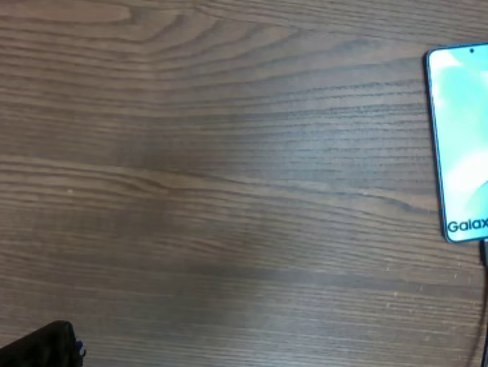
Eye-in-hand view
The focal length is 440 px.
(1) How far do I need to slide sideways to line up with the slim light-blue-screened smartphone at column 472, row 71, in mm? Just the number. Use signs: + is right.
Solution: +147
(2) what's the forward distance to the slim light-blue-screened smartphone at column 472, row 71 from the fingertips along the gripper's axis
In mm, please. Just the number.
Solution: 281
